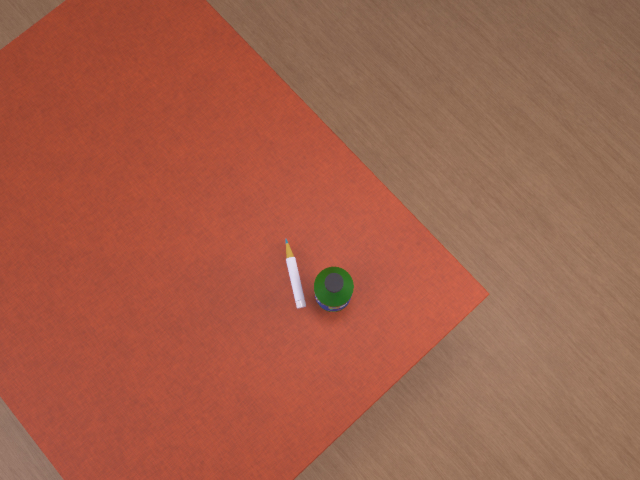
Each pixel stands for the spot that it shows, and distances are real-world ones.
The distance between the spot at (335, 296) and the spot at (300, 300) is 13.0 cm.
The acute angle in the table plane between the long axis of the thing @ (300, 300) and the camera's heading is 11°.
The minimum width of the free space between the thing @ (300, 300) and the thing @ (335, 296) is 1.9 cm.
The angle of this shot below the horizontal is 78°.
